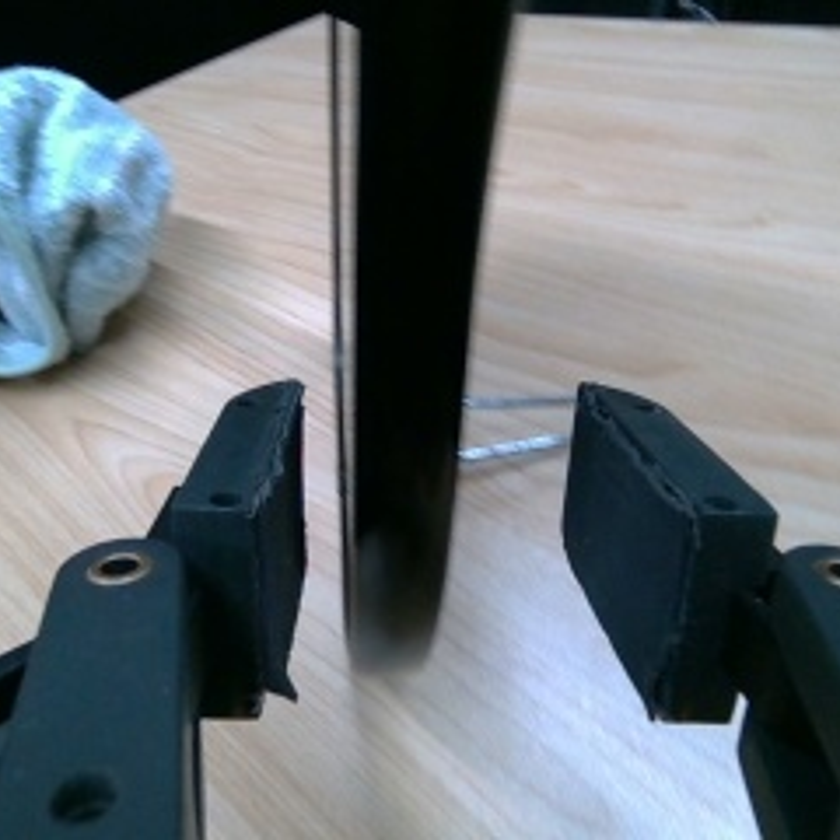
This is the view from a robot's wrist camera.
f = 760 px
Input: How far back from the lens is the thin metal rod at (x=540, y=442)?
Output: 21.6 centimetres
